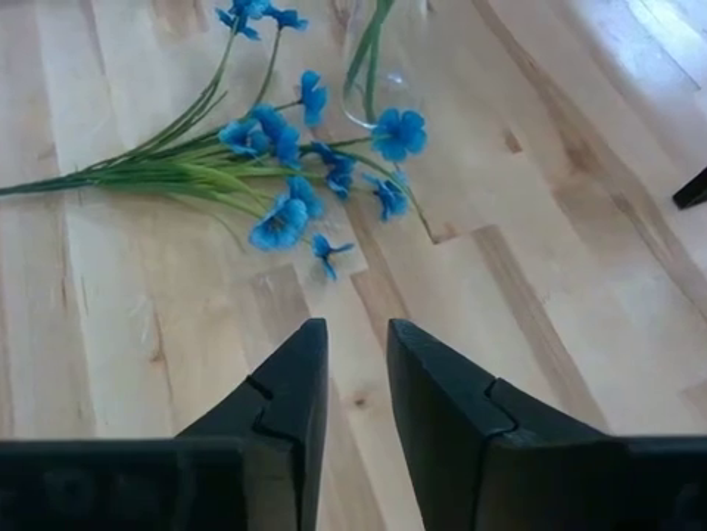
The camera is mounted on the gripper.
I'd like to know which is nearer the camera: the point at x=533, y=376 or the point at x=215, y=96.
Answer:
the point at x=533, y=376
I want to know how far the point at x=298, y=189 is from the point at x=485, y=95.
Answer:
15.9cm
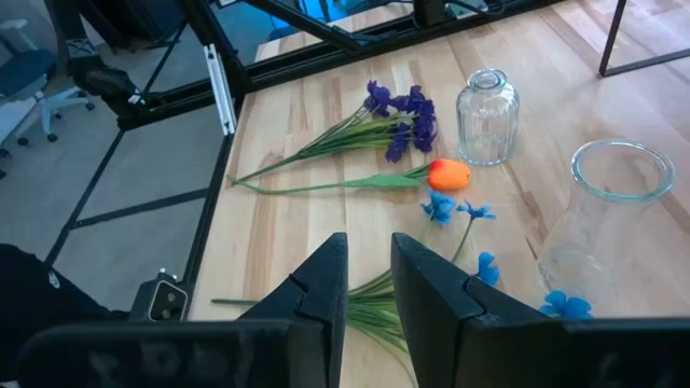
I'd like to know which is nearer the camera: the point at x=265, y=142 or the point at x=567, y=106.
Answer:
the point at x=567, y=106
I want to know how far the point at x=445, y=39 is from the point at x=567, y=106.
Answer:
24.1cm
